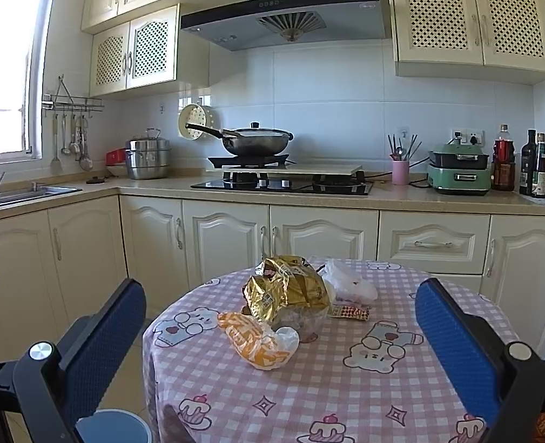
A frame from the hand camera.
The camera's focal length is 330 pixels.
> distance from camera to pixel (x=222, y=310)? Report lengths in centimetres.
55.1 cm.
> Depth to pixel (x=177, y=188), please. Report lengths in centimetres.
140.2 cm.
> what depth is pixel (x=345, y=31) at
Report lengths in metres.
1.375 m.
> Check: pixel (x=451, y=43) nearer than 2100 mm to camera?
Yes.
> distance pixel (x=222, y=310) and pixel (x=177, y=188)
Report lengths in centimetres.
95.7 cm.
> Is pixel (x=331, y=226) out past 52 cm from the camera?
Yes.
